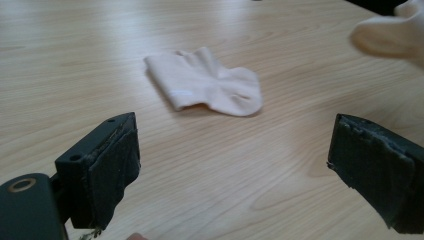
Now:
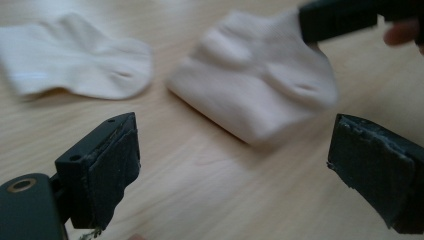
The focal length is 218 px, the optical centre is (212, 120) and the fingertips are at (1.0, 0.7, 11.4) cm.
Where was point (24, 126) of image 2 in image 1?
[178, 129]
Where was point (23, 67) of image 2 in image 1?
[177, 86]
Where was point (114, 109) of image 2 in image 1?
[238, 123]
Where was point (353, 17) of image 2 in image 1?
out of view
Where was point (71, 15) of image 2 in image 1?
[204, 48]
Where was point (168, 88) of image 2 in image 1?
[277, 110]
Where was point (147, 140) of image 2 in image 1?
[267, 151]
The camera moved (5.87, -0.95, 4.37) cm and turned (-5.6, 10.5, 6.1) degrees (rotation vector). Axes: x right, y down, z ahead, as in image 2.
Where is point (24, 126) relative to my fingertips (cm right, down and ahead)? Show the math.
Same point in image 1: (178, 129)
Lens distortion: small
With the camera's turn undone = (178, 129) rotated by (5.6, -10.5, -6.1) degrees = (136, 114)
Disparity in x = 136 - 24 = 112 px
Pixels from centre = 136 - 212 = -76 px
Depth = (focal length · move right - pixels from centre · move ahead) / disparity = (218 · 5.87 - (-76) · 4.37) / 112 = (1279.66 - (-332.12)) / 112 = 1611.78 / 112 = 14.4 cm
Right of the camera ≈ -12.6 cm
Down from the camera ≈ 0.4 cm
From the fingertips = (right, down, depth) - fingertips = (-12.6, 0.4, 14.4) - (1.0, 0.7, 11.4) = (-13.6, -0.3, 3.0) cm
Between the fingers? no
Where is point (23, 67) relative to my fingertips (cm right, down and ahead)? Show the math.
Same point in image 1: (177, 86)
Lens distortion: small
With the camera's turn undone = (177, 86) rotated by (5.6, -10.5, -6.1) degrees = (128, 68)
Disparity in x = 128 - 23 = 105 px
Pixels from centre = 128 - 212 = -84 px
Depth = (focal length · move right - pixels from centre · move ahead) / disparity = (218 · 5.87 - (-84) · 4.37) / 105 = (1279.66 - (-367.08)) / 105 = 1646.74 / 105 = 15.7 cm
Right of the camera ≈ -13.8 cm
Down from the camera ≈ -3.8 cm
From the fingertips = (right, down, depth) - fingertips = (-13.8, -3.8, 15.7) - (1.0, 0.7, 11.4) = (-14.8, -4.5, 4.3) cm
Between the fingers? no
